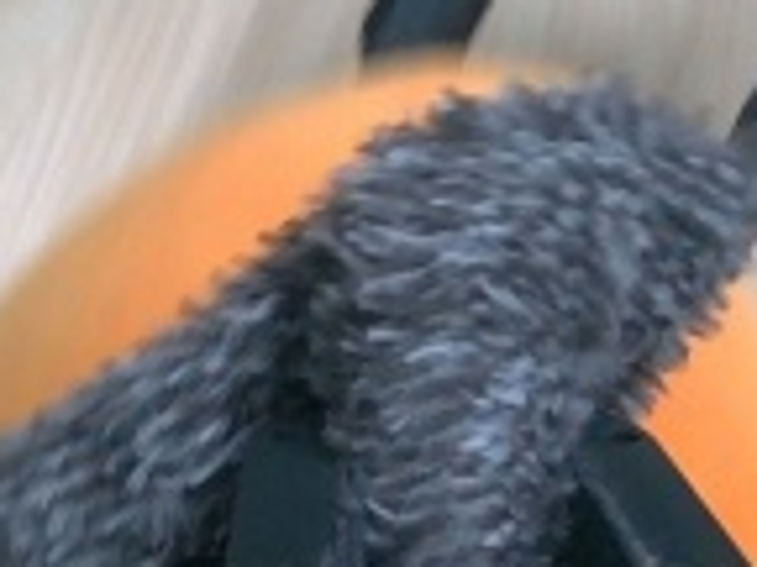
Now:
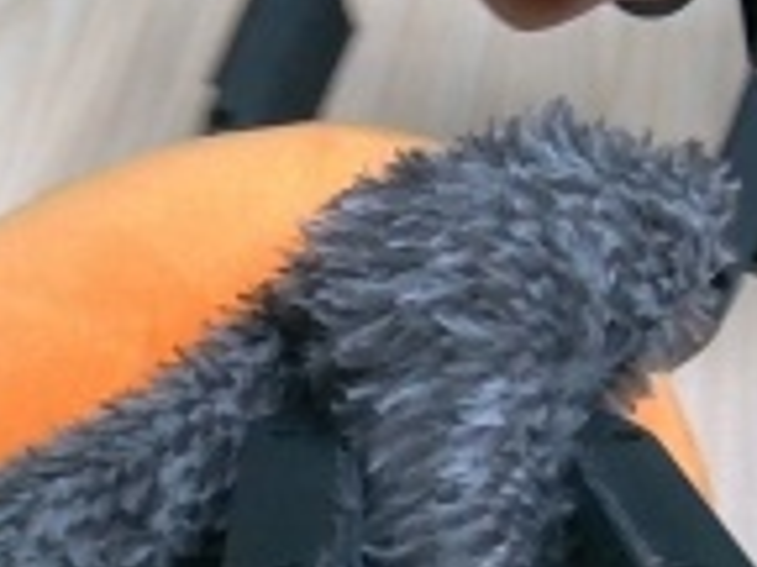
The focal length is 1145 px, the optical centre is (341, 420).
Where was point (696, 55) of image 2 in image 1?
out of view
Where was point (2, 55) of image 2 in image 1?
out of view
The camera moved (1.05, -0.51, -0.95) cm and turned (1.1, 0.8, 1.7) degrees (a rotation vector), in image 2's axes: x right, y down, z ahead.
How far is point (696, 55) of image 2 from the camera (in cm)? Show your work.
Match in image 1: out of view, so can't triangulate
Estimated depth ≈ 37.4 cm
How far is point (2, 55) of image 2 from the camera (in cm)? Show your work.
Match in image 1: out of view, so can't triangulate
Estimated depth ≈ 31.0 cm
